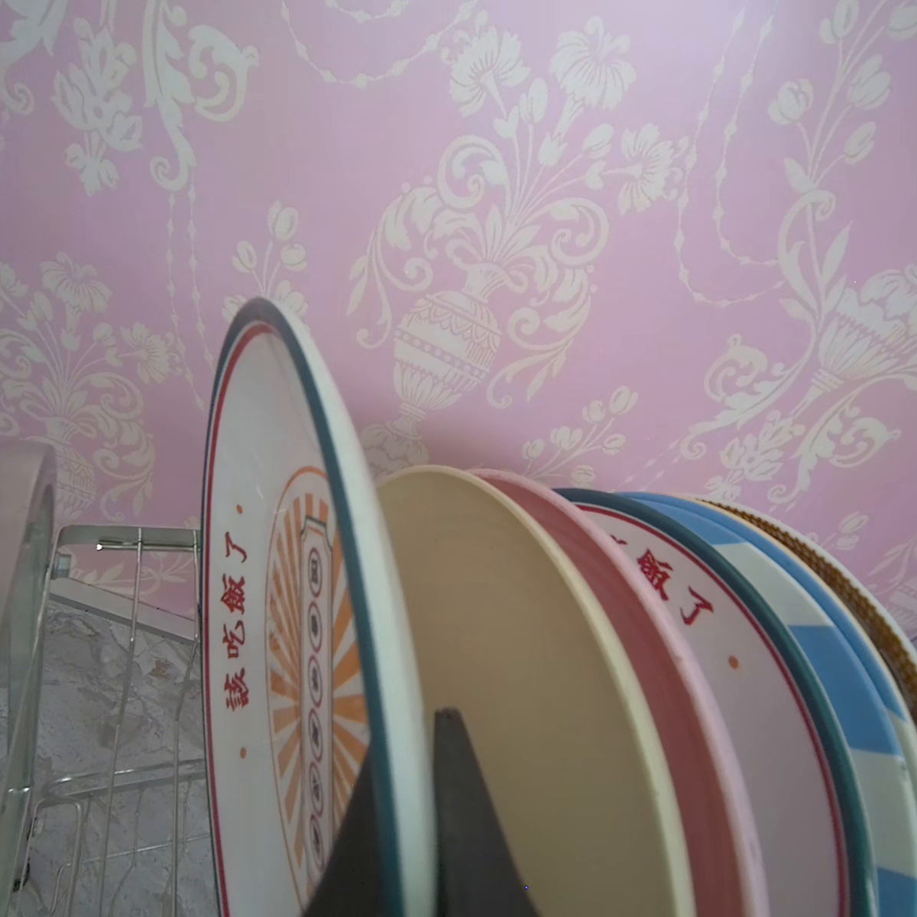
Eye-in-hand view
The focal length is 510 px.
(1) whats the distance to the white sunburst plate seen at (264, 636) from the gripper fingers
In mm, please. A rough figure will do. Answer in JSON.
Solution: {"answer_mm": 106}
